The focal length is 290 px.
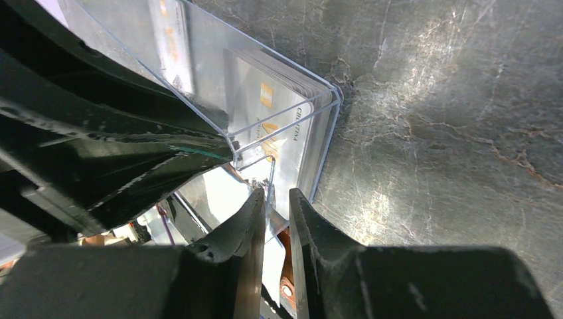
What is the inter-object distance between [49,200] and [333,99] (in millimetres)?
127

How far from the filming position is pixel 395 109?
11.6 centimetres

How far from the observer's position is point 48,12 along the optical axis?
116 mm

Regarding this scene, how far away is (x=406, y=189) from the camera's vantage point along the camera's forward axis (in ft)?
0.421

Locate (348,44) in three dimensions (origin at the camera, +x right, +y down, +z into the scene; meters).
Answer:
(0.029, -0.048, 0.119)

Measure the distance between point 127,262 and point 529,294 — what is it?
0.045m

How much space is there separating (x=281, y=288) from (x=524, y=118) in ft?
0.678

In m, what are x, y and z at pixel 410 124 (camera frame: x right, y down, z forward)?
(0.052, -0.014, 0.114)

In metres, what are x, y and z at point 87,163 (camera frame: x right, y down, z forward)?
(-0.084, 0.001, 0.125)

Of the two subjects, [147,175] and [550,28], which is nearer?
[550,28]

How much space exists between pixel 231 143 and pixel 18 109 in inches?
3.59

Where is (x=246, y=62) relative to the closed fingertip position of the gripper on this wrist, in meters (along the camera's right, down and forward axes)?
(-0.017, -0.071, 0.009)

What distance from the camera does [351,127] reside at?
136 mm

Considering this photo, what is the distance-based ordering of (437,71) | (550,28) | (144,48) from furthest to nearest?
(144,48) → (437,71) → (550,28)

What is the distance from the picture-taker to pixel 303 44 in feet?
0.447

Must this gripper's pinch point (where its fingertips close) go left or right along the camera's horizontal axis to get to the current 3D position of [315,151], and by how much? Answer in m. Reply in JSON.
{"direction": "right", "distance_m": 0.020}

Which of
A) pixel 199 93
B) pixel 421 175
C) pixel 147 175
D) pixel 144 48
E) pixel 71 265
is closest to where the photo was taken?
pixel 71 265

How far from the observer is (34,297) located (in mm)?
30

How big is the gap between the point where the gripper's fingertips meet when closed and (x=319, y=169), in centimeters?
3.0

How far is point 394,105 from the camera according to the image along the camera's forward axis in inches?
4.53

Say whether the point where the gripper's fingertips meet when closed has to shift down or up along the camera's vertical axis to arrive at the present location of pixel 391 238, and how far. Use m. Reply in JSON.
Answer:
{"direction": "down", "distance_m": 0.024}

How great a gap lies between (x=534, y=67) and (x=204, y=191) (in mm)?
320

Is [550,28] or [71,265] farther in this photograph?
[550,28]

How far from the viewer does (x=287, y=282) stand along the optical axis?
0.735 ft

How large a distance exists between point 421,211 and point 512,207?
0.112 feet

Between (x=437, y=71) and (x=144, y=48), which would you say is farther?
(x=144, y=48)

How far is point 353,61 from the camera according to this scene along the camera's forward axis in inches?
4.74
